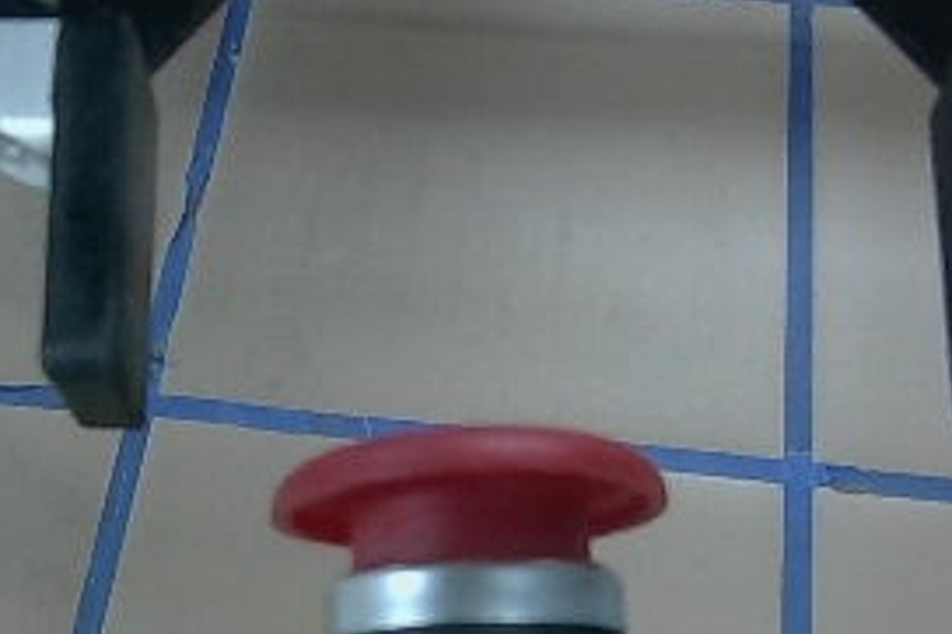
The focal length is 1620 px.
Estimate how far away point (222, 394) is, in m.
0.604
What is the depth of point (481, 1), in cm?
70.1
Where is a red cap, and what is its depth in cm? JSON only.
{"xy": [495, 492], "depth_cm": 14.6}
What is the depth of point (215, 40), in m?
0.693
